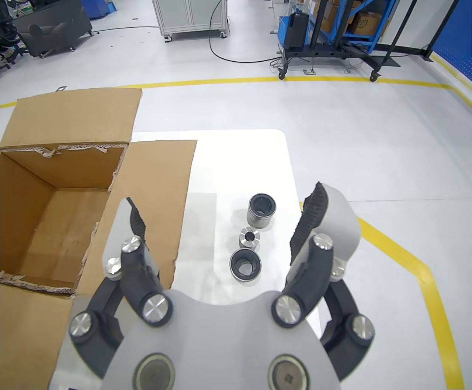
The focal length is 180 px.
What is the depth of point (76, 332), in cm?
5.8
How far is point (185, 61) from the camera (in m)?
2.119
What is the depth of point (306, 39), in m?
1.788
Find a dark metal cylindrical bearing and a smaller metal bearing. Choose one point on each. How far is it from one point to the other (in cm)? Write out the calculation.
Dark metal cylindrical bearing: at (261, 209), depth ~ 35.3 cm
Smaller metal bearing: at (249, 236), depth ~ 33.1 cm
Offset across the image ~ 5.4 cm
Depth offset = 35.3 - 33.1 = 2.2 cm
Straight-line distance = sqrt(offset across the image**2 + depth offset**2) = sqrt(5.4**2 + 2.2**2) = 5.8 cm
